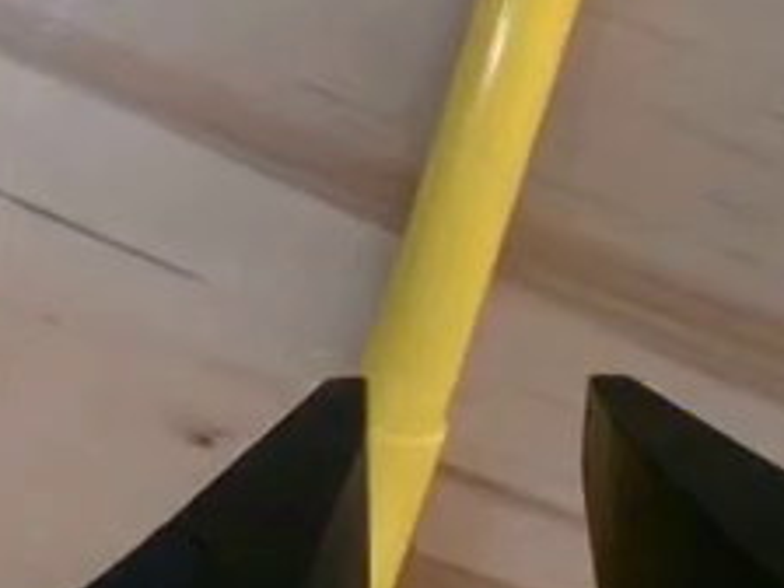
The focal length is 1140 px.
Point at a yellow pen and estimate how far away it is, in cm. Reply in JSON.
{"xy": [491, 110], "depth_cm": 11.5}
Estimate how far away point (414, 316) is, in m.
0.123
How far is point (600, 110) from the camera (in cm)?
11.8
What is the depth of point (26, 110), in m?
0.131
